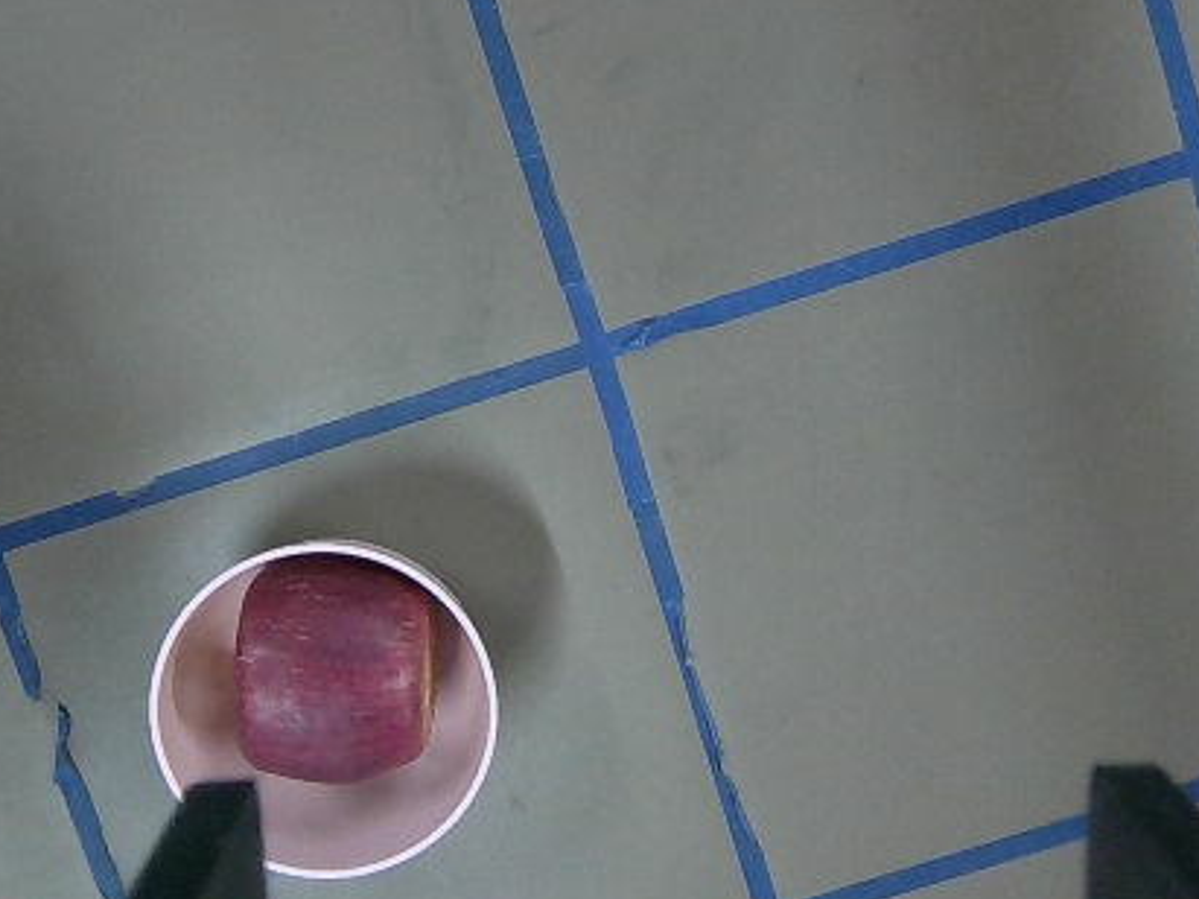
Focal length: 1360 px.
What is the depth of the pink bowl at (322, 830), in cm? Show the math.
Real size ≈ 12.2 cm
Edge pixels: (195, 599), (463, 810)
Size in pixels = √((463 - 195)² + (810 - 599)²) = 341 px
Distance from the camera = focal length · real size / size in pixels = 1360 · 12.2 / 341 = 48.7 cm
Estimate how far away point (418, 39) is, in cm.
49.9
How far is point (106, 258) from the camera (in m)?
0.51
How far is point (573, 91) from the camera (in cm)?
50.1
